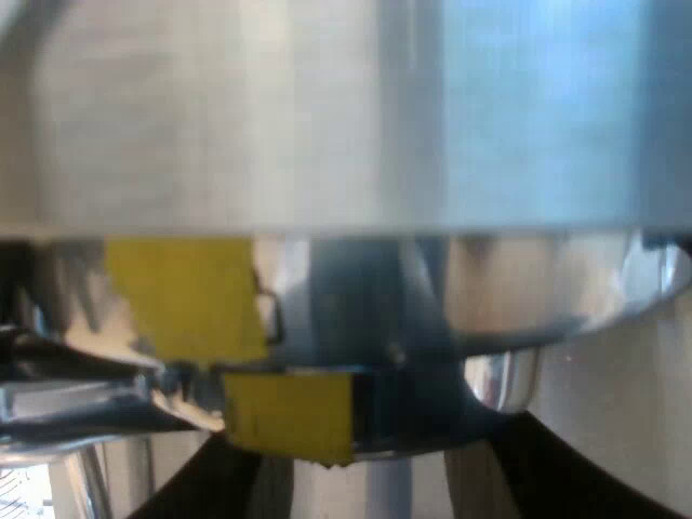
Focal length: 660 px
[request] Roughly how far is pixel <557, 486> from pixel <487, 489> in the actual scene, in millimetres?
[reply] Approximately 18 millimeters
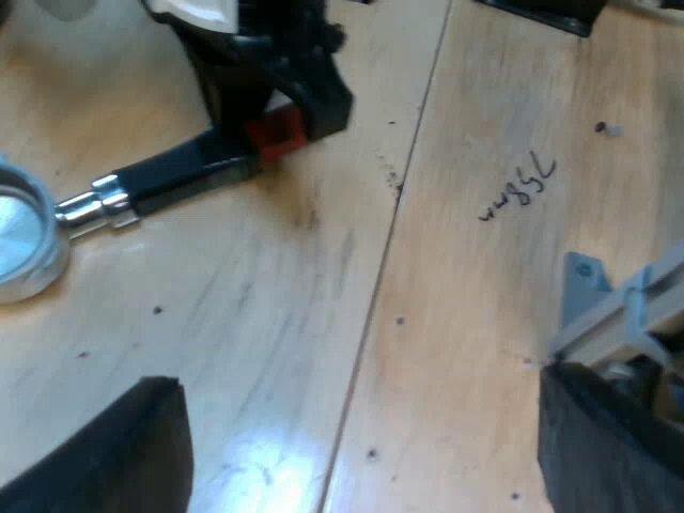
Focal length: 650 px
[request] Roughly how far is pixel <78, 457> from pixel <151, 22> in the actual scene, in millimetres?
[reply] Approximately 364 millimeters
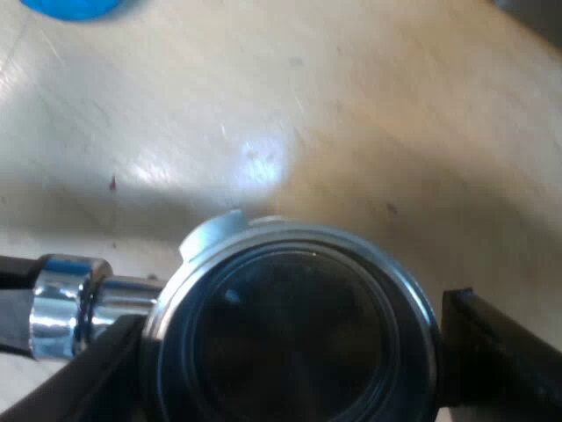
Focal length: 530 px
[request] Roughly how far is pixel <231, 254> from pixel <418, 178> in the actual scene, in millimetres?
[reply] Approximately 107 millimeters
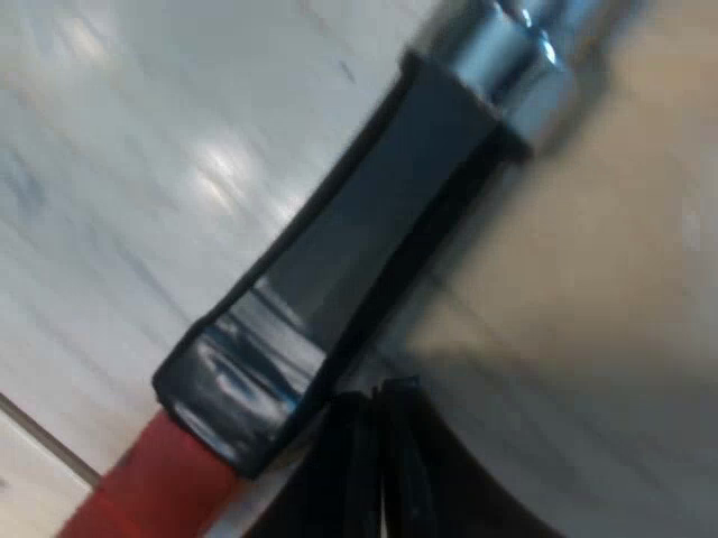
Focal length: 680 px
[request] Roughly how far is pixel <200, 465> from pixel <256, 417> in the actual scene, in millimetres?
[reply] Approximately 16 millimeters
